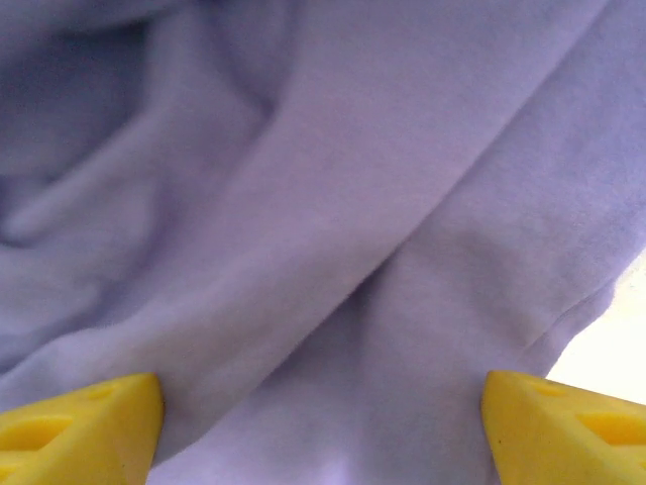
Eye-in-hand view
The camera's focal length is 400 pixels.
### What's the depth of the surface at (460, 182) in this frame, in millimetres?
roughly 94 mm

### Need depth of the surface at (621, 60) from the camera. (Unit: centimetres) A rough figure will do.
roughly 9 cm

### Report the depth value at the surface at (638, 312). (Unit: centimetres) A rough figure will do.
roughly 10 cm

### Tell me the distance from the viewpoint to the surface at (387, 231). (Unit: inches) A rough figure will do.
roughly 4 in

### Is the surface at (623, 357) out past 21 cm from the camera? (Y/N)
N

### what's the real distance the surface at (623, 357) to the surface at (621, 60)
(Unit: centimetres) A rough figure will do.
roughly 7 cm

